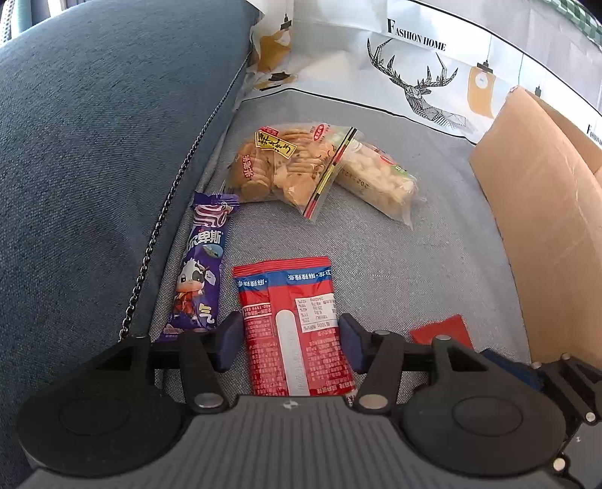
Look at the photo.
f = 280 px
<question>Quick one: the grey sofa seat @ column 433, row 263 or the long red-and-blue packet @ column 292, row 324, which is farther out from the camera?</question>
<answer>It's the grey sofa seat.</answer>
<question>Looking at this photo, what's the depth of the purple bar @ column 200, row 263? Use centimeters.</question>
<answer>Roughly 16.4 cm.</answer>
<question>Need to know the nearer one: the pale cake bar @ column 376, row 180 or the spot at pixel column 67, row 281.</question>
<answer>That's the spot at pixel column 67, row 281.</answer>
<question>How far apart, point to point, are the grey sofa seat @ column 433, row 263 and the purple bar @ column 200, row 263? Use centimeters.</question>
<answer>roughly 17.7 cm</answer>
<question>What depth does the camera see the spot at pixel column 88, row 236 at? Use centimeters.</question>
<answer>8.8 cm from the camera.</answer>
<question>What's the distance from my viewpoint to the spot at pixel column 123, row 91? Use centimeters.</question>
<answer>It's about 9.7 cm away.</answer>
